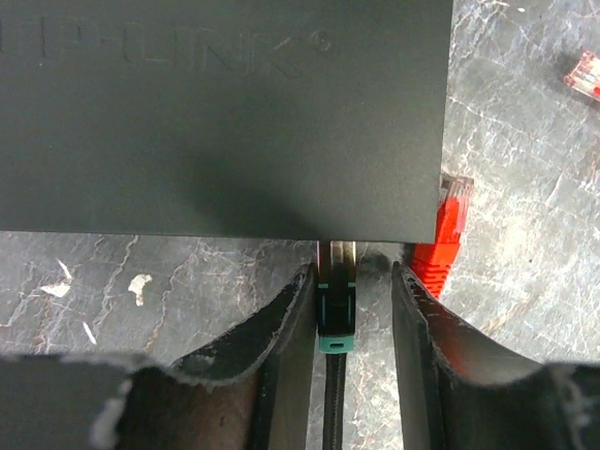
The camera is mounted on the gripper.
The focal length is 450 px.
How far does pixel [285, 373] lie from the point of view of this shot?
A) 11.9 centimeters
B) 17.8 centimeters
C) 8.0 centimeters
C
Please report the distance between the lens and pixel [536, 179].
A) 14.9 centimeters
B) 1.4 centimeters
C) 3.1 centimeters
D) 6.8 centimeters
A
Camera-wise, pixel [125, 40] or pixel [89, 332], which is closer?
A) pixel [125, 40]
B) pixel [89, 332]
A
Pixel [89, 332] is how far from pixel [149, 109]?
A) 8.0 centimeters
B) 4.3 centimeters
A
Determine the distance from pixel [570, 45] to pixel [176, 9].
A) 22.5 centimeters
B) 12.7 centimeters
B
